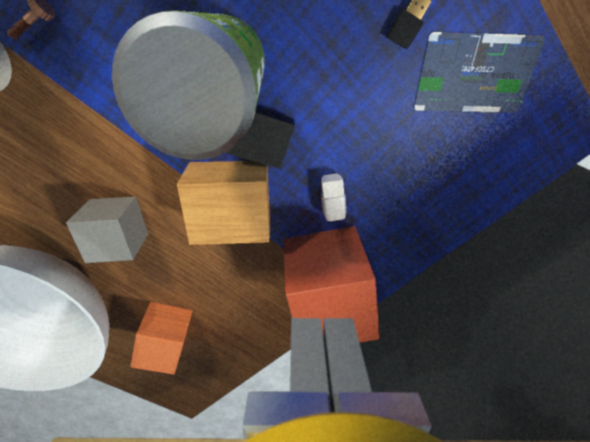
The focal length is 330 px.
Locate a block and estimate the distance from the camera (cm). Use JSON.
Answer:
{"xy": [265, 138], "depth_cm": 24.9}

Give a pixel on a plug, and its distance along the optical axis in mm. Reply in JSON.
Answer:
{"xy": [333, 197], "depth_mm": 281}

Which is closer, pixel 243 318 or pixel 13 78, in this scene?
pixel 13 78

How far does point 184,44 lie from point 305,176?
7.14 inches

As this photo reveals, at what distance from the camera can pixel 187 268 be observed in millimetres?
334

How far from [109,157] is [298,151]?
154mm

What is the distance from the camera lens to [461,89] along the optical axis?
0.837ft

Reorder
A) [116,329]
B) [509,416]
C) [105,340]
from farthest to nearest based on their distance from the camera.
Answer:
[509,416] → [116,329] → [105,340]

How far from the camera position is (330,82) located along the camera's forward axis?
0.814 feet

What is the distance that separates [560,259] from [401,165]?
43.3 centimetres

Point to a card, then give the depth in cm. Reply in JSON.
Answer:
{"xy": [477, 72], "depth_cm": 24.9}

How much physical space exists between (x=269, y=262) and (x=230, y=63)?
240mm

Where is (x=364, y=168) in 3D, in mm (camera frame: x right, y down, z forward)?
(60, -45, 287)

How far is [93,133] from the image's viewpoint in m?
0.259

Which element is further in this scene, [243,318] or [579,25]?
[243,318]

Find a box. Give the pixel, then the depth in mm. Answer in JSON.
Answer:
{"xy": [331, 279], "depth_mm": 260}

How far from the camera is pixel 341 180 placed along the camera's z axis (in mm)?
274

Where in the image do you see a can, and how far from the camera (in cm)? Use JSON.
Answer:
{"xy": [189, 81], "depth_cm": 12.0}

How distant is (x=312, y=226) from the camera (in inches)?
12.41

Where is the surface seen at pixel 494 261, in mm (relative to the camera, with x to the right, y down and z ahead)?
(373, 75, 617)

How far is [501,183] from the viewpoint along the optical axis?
11.86 inches

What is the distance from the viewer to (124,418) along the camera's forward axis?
1.556 meters
